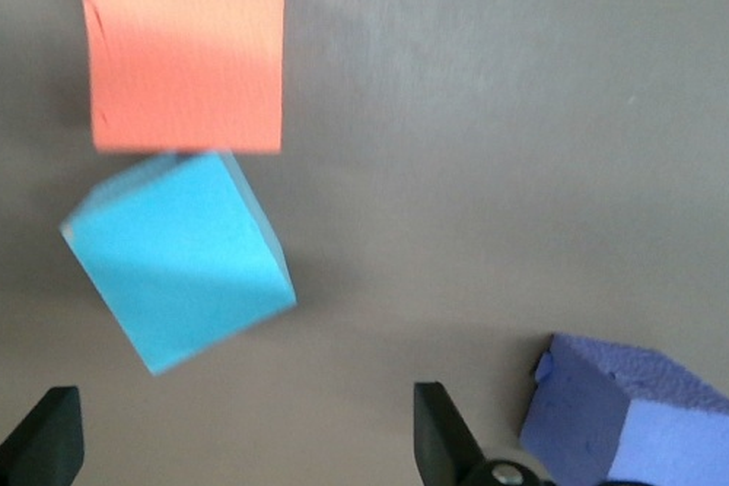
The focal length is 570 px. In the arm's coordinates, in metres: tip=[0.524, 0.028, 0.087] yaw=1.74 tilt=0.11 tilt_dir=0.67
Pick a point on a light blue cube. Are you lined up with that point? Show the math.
Light blue cube: pixel (178, 257)
Going straight down, the gripper lands at: (248, 333)
Gap right in the image ≈ -0.022 m
Gap up in the image ≈ 0.029 m
Image right, in the arm's axes = (cos(yaw), sin(yaw)) = (cos(1.74), sin(1.74)) = (-0.168, 0.986)
Image up, in the arm's axes = (-sin(yaw), cos(yaw)) = (-0.986, -0.168)
Move = gap right × image right + gap up × image up = -0.022 × (-0.168, 0.986) + 0.029 × (-0.986, -0.168) = (-0.025, -0.027) m
New position = tip + move = (0.524, 0.028) + (-0.025, -0.027) = (0.499, 0.001) m
Length of the move = √((-0.025)² + (-0.027)²) = 0.037 m
Lined up (within 0.02 m)? 0.037 ≥ 0.02, so no
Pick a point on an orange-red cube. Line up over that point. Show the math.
Orange-red cube: pixel (188, 69)
Going straight down, the gripper lands at: (248, 333)
Gap right in the image ≈ -0.016 m
Gap up in the image ≈ 0.092 m
Image right, in the arm's axes = (cos(yaw), sin(yaw)) = (cos(1.74), sin(1.74)) = (-0.168, 0.986)
Image up, in the arm's axes = (-sin(yaw), cos(yaw)) = (-0.986, -0.168)
Move = gap right × image right + gap up × image up = -0.016 × (-0.168, 0.986) + 0.092 × (-0.986, -0.168) = (-0.088, -0.031) m
New position = tip + move = (0.524, 0.028) + (-0.088, -0.031) = (0.436, -0.003) m
Length of the move = √((-0.088)² + (-0.031)²) = 0.093 m
Lined up before moving (within 0.02 m)? 0.093 ≥ 0.02, so no
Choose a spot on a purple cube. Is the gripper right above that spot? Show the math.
Purple cube: pixel (632, 432)
Going straight down, the gripper lands at: (248, 333)
Gap right in the image ≈ 0.150 m
Gap up in the image ≈ -0.051 m
Image right, in the arm's axes = (cos(yaw), sin(yaw)) = (cos(1.74), sin(1.74)) = (-0.168, 0.986)
Image up, in the arm's axes = (-sin(yaw), cos(yaw)) = (-0.986, -0.168)
Move = gap right × image right + gap up × image up = 0.150 × (-0.168, 0.986) + (-0.051) × (-0.986, -0.168) = (0.025, 0.156) m
New position = tip + move = (0.524, 0.028) + (0.025, 0.156) = (0.549, 0.184) m
Length of the move = √(0.025² + 0.156²) = 0.158 m
Lined up (within 0.02 m)? 0.158 ≥ 0.02, so no
